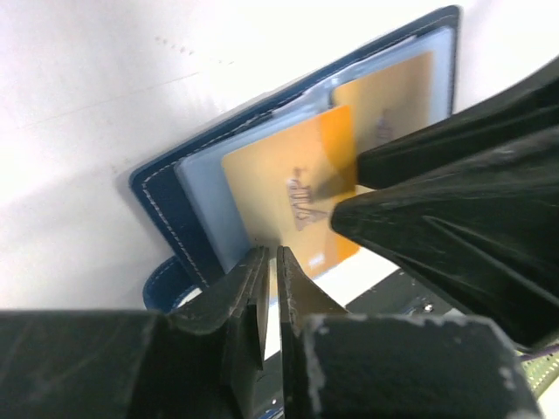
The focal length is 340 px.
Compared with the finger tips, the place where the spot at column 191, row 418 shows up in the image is lower.
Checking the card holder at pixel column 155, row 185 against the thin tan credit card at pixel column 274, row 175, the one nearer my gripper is the thin tan credit card.
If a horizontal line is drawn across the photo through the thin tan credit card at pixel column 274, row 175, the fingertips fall below it.
